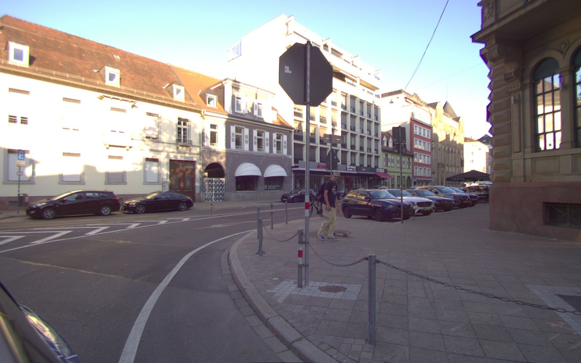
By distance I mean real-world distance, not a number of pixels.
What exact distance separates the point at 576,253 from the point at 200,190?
25.6m

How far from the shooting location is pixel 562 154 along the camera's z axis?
696 centimetres

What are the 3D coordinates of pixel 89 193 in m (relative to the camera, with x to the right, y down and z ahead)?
(-11.32, 0.74, 17.40)

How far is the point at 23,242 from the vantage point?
891 cm

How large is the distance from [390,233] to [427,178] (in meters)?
68.7

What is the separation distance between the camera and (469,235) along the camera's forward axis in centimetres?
785

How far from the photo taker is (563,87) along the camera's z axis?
705cm

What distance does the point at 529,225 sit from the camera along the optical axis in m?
7.63

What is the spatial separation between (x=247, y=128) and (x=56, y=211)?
746 inches

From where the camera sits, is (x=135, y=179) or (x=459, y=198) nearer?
(x=459, y=198)

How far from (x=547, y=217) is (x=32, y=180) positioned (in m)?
25.1

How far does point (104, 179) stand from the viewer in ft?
71.7

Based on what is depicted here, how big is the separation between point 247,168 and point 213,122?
5452mm

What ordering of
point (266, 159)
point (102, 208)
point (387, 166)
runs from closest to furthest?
point (102, 208), point (266, 159), point (387, 166)

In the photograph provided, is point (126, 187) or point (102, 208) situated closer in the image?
point (102, 208)

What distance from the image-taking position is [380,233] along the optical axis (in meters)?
8.53

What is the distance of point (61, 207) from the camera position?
640 inches

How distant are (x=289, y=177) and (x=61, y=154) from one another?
22329 millimetres

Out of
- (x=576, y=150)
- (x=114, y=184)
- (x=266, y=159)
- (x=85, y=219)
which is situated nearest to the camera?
(x=576, y=150)

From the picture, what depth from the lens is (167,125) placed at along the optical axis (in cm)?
2540

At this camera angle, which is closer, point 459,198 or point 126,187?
point 459,198

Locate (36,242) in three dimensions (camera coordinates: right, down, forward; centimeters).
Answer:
(-734, 177, 888)

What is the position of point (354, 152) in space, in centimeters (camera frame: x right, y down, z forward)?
(1073, -424, 4734)
